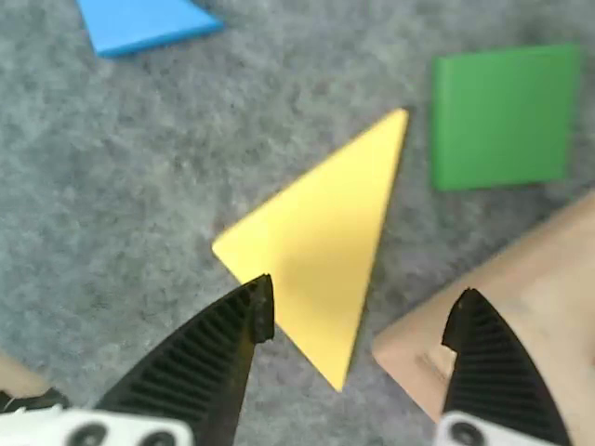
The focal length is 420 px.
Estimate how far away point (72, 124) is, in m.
0.135
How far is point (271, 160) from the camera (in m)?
0.140
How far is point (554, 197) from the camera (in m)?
0.143
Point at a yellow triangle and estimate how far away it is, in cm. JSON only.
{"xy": [316, 242], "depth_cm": 14.7}
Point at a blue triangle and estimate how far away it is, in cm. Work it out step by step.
Pixel: (144, 22)
Edges: (86, 28), (220, 28)
Span in pixels = 220 - 86 = 134 px
Actual span ≈ 3.7 cm
Distance = focal length · actual span / span in pixels = 420 · 3.7 / 134 = 11.6 cm
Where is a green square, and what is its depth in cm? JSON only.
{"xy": [502, 115], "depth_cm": 12.4}
